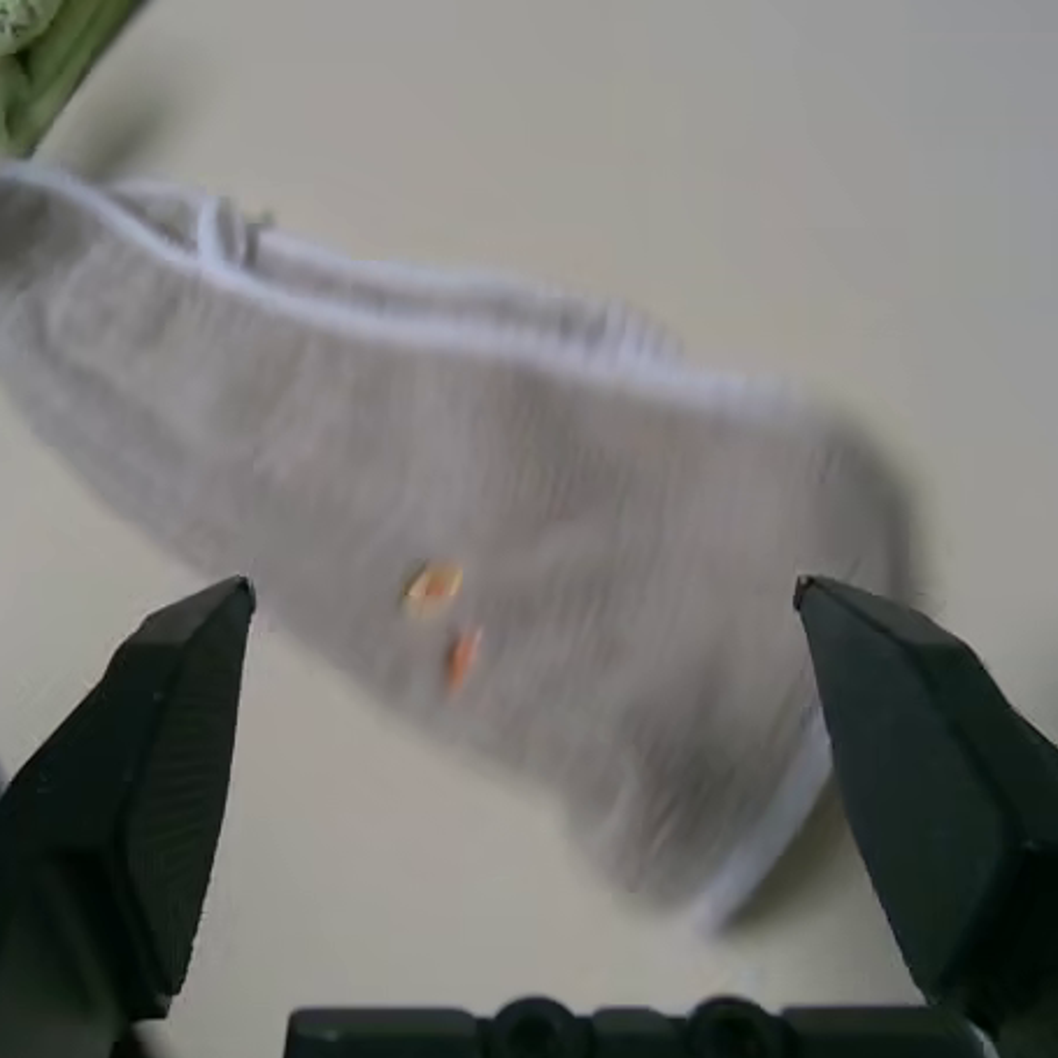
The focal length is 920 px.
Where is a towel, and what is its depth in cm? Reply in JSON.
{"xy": [542, 529], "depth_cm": 25.6}
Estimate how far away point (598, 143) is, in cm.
28.5
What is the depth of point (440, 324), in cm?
29.6
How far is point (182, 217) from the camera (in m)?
0.374
